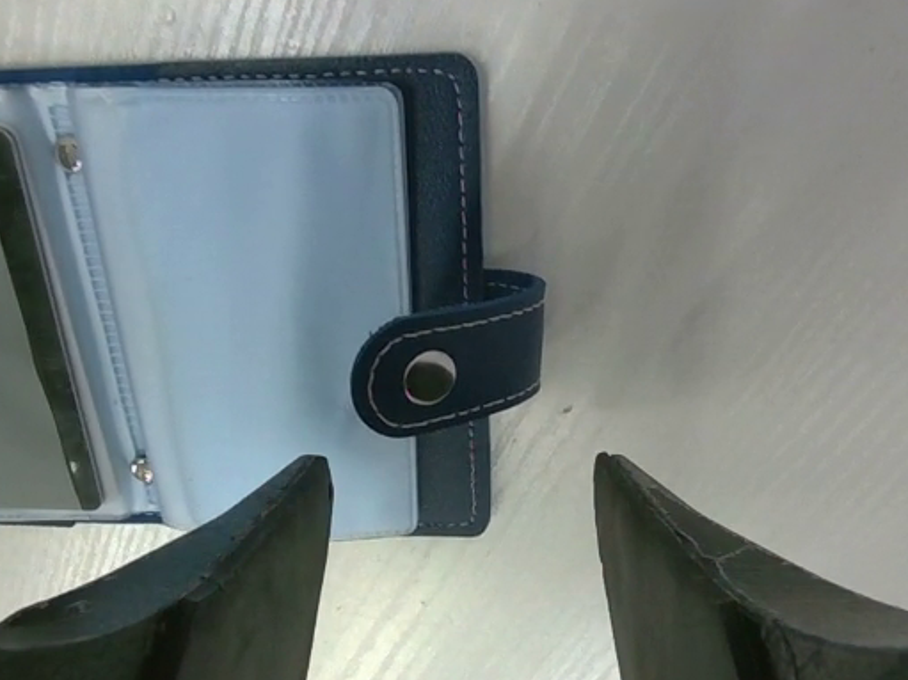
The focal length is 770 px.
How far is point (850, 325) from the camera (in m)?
0.154
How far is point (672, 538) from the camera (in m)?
0.099
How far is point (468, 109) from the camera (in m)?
0.138
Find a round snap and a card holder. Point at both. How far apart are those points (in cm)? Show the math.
Round snap: pixel (430, 368), depth: about 12.9 cm
Card holder: pixel (247, 315), depth: about 15.8 cm
Gap across the image: about 4.1 cm
Depth gap = 15.8 - 12.9 = 2.9 cm
Straight-line distance = sqrt(gap across the image^2 + depth gap^2) = sqrt(4.1^2 + 2.9^2) = 5.0 cm
